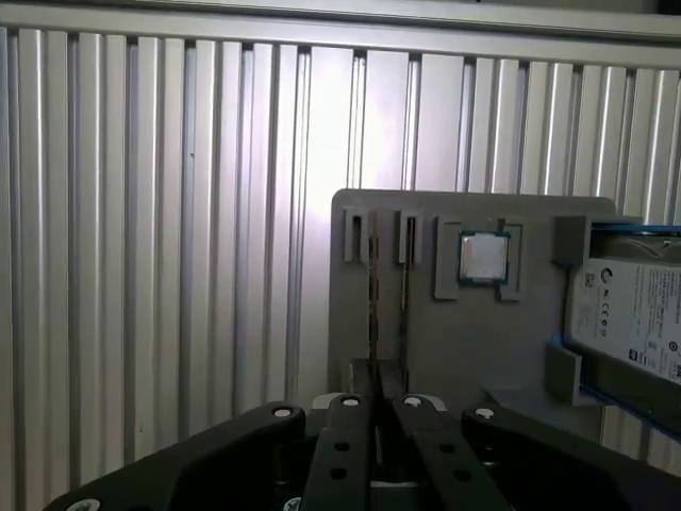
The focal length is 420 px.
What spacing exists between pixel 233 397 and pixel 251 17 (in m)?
0.271

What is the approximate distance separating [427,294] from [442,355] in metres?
0.046

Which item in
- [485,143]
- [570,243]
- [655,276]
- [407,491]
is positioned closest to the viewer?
[407,491]

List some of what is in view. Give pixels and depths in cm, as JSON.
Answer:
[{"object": "processor chip", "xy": [483, 258], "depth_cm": 28.8}]

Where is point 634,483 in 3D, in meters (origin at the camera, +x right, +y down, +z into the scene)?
(0.057, 0.043, 0.080)

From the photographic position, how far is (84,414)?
307 millimetres

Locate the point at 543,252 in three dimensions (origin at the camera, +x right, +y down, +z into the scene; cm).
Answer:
(14.5, -0.5, 30.0)

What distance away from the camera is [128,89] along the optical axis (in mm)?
291

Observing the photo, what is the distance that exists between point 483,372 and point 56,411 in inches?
12.40

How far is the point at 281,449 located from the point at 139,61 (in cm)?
28.9

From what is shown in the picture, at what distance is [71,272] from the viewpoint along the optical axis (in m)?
0.300

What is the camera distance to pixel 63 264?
0.298 m

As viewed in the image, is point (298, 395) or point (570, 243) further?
point (298, 395)

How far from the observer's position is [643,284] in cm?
23.0

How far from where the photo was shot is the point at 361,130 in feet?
0.976

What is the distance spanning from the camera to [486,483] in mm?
79

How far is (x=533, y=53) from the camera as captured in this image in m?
0.297

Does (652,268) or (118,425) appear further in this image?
(118,425)
